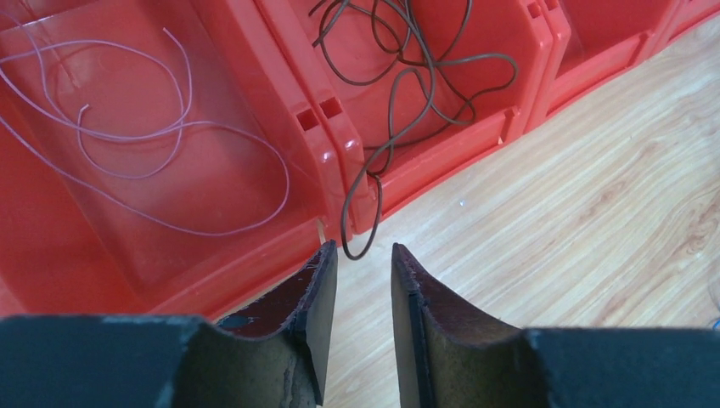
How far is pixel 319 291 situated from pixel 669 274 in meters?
0.333

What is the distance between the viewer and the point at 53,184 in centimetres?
16.4

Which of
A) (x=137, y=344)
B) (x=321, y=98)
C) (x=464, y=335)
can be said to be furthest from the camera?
(x=321, y=98)

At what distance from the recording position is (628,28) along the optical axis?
243 millimetres

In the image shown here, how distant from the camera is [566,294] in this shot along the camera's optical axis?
26.7 centimetres

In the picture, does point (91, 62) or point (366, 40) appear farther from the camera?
point (366, 40)

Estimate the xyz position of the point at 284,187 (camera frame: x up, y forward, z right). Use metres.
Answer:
(0.011, 0.207, -0.046)

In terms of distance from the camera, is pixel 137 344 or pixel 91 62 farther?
pixel 91 62

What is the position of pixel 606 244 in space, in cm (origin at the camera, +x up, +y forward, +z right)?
(-2.8, 28.0, 18.4)

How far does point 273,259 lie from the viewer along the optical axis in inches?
6.74

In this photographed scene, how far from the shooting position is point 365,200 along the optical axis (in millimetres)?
166

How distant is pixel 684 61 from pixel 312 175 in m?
0.355

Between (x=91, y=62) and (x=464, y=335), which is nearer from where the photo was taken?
(x=464, y=335)

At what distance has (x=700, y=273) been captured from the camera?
1.013ft

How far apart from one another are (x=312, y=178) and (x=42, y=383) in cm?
12.4

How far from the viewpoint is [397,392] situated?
226 mm

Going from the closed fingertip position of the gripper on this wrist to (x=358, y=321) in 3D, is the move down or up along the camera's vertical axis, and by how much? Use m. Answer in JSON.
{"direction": "down", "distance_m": 0.051}

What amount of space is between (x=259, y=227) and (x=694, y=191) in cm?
35.7

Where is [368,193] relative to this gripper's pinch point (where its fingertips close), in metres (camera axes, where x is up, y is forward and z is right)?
(0.024, 0.016, 0.002)

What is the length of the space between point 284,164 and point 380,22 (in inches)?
4.42

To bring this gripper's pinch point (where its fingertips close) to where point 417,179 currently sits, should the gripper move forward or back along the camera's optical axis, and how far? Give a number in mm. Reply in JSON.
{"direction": "forward", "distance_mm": 44}

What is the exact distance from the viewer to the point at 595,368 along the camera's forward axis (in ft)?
0.105

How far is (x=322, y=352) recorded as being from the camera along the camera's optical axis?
0.096 m

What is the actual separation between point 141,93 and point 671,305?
407 millimetres

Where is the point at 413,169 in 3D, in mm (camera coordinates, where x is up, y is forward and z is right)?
(19, 186, 24)

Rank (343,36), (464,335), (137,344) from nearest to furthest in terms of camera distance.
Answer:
1. (137,344)
2. (464,335)
3. (343,36)

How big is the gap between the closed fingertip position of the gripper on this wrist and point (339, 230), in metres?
0.021
